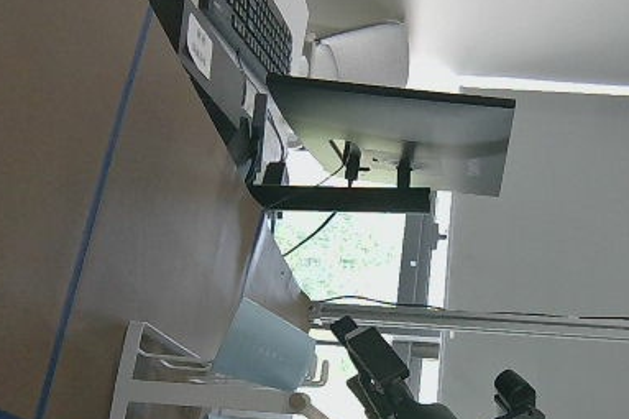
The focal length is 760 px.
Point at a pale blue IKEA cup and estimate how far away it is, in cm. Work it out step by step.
Position in the image: (258, 345)
Edge pixels: (227, 333), (312, 372)
Apparent span = √((312 - 227)² + (372 - 333)²) = 94 px
Physical span ≈ 8.7 cm
Depth = focal length · physical span / apparent span = 760 · 8.7 / 94 = 70.3 cm
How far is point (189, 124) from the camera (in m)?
0.81
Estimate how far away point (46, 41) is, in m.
0.55
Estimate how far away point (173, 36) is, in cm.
86.3
